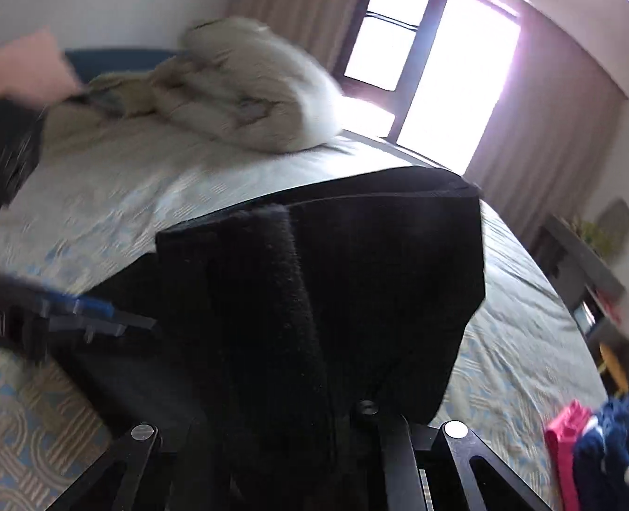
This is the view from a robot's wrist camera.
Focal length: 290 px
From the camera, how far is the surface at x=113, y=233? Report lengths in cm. 32.7 cm
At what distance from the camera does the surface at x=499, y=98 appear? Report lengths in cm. 205.0 cm
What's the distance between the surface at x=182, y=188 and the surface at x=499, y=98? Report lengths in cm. 291.6 cm
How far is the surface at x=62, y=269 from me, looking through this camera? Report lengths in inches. 9.7 in
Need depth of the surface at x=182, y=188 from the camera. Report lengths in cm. 48.2 cm
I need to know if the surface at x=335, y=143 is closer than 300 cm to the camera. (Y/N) Y
